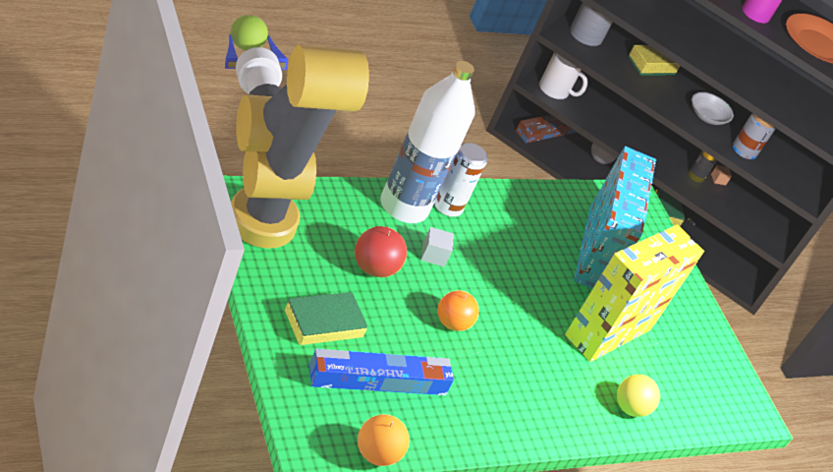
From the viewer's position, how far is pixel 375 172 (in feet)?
10.77

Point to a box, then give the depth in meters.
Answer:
(616, 214), 2.216 meters

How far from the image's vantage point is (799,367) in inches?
126.22

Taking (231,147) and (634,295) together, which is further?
(231,147)

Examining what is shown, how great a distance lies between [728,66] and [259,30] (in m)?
1.36

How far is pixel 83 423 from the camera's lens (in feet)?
6.90

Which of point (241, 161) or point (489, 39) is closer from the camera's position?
point (241, 161)

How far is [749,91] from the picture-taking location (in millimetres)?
3119

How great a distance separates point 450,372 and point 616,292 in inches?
11.68

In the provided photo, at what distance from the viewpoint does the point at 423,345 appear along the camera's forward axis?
82.36 inches

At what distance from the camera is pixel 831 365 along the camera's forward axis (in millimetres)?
3249

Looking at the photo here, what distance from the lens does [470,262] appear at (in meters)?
2.26

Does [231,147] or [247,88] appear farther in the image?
[231,147]

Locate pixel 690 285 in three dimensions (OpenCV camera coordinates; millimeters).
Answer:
(490, 89, 2396)

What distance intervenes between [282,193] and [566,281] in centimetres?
54.2

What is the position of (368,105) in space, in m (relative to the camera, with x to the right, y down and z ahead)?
(-0.123, -0.336, 3.453)

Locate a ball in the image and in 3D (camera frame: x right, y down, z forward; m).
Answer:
[638,395], at (0.345, 0.249, 2.084)

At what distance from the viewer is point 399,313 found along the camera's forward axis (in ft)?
6.97

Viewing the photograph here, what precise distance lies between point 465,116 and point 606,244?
334 millimetres
